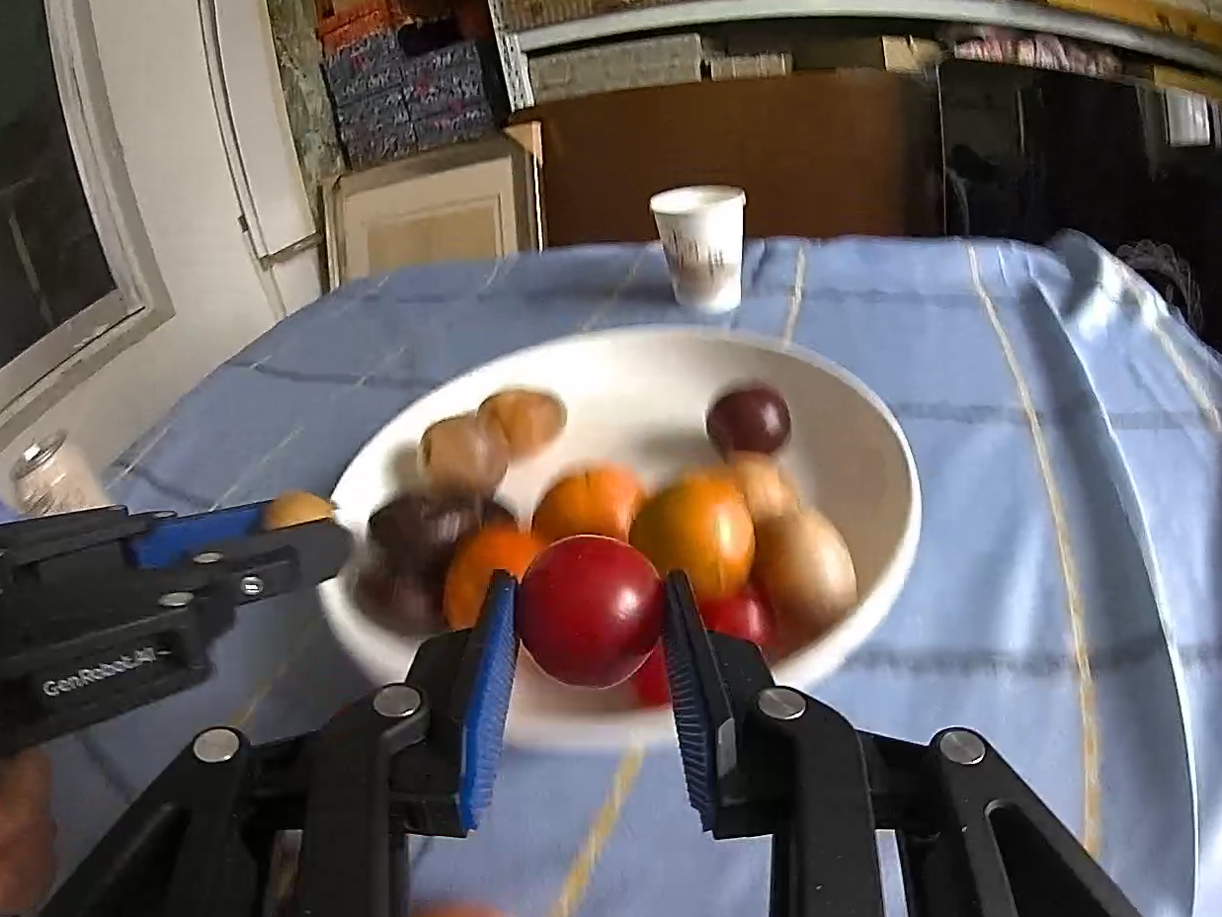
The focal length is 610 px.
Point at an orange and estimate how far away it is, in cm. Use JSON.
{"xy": [694, 526], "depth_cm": 16.9}
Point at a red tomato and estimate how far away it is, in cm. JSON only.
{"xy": [590, 601], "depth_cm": 11.4}
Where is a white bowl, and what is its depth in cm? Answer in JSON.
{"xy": [639, 391], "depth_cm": 34.6}
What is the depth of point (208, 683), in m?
0.225
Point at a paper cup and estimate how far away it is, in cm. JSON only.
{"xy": [699, 217], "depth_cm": 41.7}
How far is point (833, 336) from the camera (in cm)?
39.4
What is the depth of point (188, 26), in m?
0.998
